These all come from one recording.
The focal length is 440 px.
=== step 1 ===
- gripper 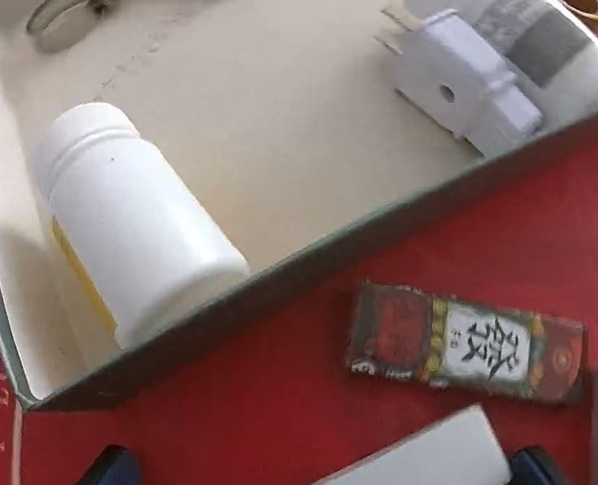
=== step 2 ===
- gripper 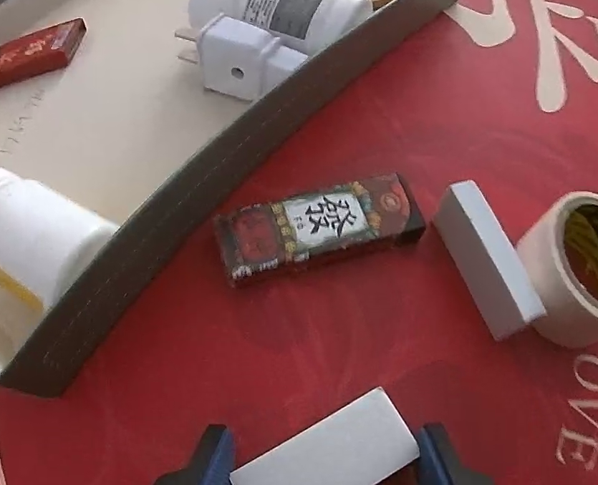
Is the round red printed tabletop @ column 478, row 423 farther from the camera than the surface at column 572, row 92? no
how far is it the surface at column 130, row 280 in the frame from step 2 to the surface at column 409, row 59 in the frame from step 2 Estimated: 160 millimeters.
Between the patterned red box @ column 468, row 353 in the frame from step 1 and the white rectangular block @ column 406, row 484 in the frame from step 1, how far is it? About 35 millimeters, straight-line.
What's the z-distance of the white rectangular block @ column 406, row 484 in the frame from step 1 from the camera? Close to 88 millimeters.
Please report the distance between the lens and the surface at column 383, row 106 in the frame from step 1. The surface at column 383, row 106 in the frame from step 1 sits about 133 millimeters away.
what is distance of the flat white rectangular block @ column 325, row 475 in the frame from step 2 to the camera It's roughly 106 millimeters from the lens.
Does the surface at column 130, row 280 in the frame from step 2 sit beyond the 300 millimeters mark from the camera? no
